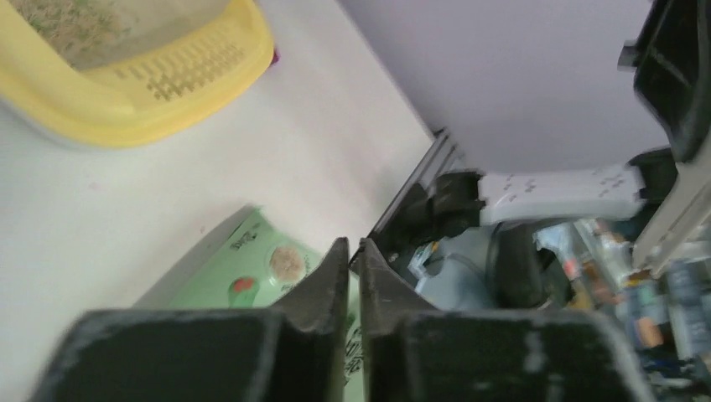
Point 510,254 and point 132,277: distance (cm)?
66.2 cm.
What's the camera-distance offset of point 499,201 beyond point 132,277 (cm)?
15.9 cm.
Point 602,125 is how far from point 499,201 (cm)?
37.7 cm.
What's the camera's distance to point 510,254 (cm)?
73.6 cm.
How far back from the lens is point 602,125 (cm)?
69.3 cm.
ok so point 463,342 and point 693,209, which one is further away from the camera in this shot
Point 693,209.
